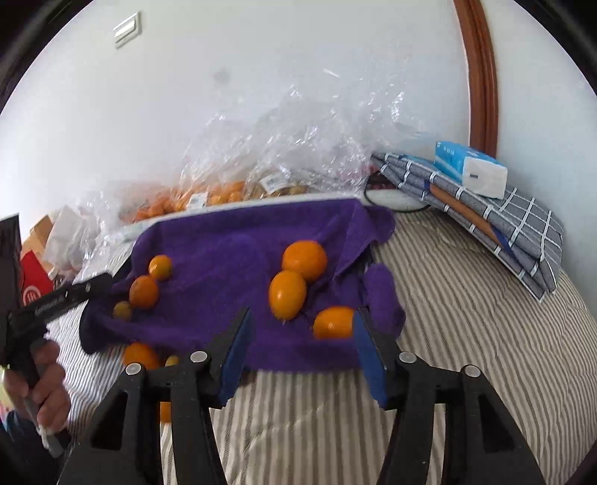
> From where the camera sits, does point (314, 420) lie nearer than point (479, 213)? Return a boolean.
True
> What's the camera depth reading for point (244, 340), in cm?
9.7 cm
> Depth to point (254, 193), please. Use cm.
36.9 cm
> Range to point (396, 88), in cm?
35.3 cm
> What's the distance from my viewpoint to point (168, 229), in cm?
32.8 cm
> Give the depth of point (248, 269) relative to the camera. Use cm.
25.3 cm
